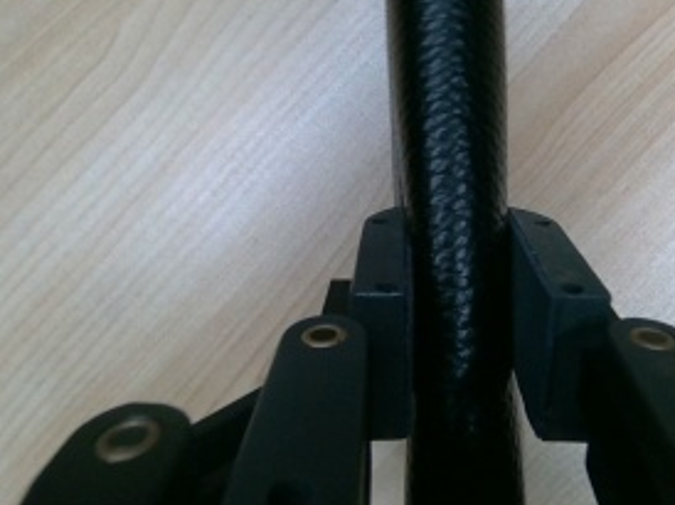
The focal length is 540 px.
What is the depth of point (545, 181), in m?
0.176
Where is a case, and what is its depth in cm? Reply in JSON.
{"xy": [444, 75], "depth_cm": 9.5}
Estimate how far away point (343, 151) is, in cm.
18.5
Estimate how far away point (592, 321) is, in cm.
7.7
